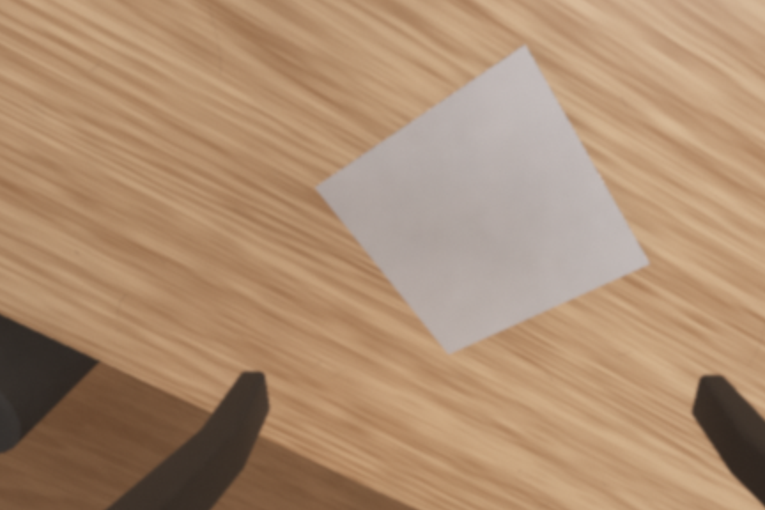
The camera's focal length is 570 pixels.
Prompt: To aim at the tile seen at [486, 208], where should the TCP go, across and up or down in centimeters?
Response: right: 1.1; up: 0.4

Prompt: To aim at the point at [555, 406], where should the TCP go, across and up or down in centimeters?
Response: right: 5.2; down: 10.5

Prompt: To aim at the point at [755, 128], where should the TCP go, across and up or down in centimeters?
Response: right: 10.6; up: 4.0

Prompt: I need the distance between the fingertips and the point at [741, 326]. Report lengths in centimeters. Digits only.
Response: 17.8

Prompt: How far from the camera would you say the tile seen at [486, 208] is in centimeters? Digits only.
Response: 23.7

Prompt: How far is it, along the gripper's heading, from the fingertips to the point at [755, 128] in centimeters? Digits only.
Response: 10.9

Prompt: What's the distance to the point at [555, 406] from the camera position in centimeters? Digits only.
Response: 29.3

